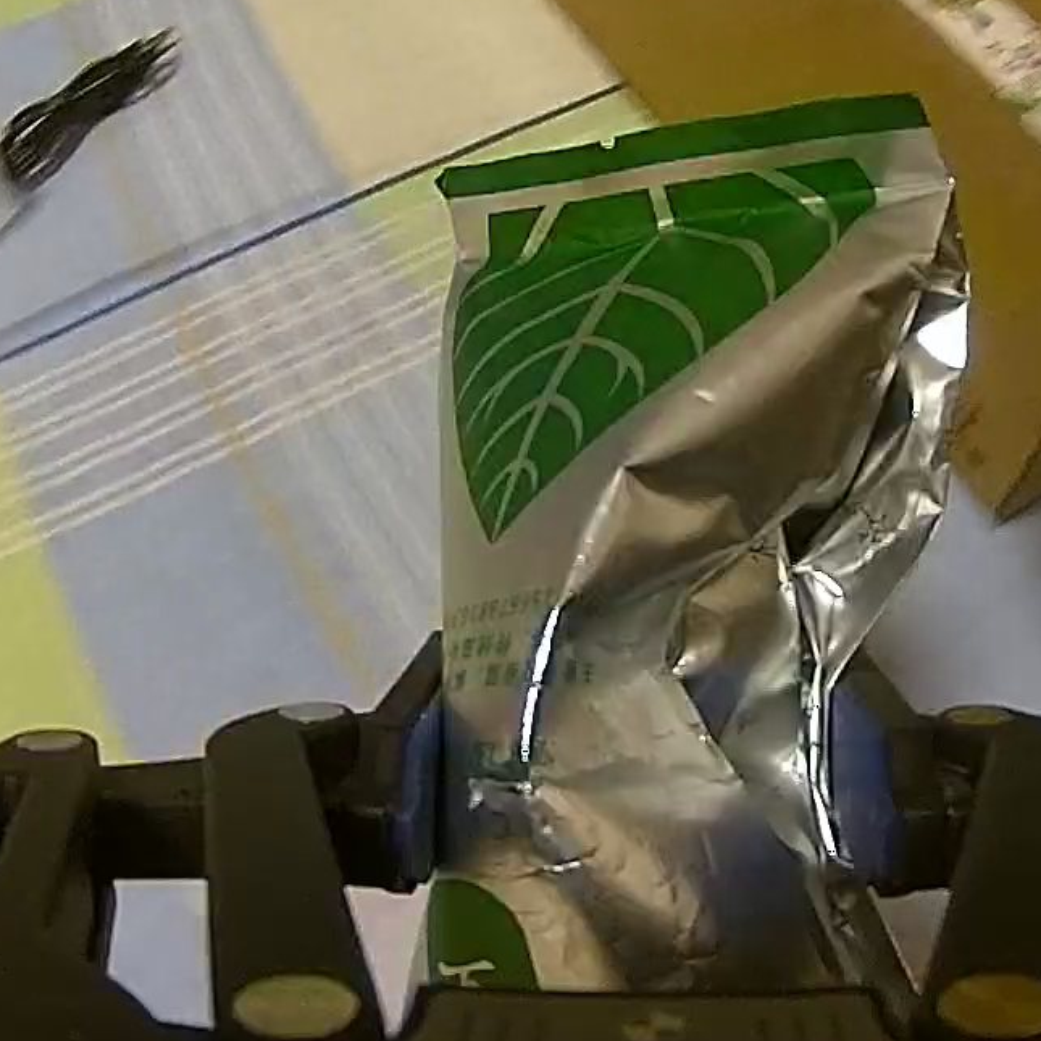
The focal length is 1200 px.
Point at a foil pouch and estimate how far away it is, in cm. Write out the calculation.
Location: (701, 334)
Edge pixels: (444, 538), (920, 547)
Apparent size = sqrt((920 - 444)^2 + (547 - 538)^2) = 476 px
True size: about 5.4 cm
Distance from the camera = focal length * true size / apparent size = 1200 * 5.4 / 476 = 13.6 cm
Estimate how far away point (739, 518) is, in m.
0.13
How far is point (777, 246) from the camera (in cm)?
14.1
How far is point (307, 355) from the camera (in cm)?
37.8
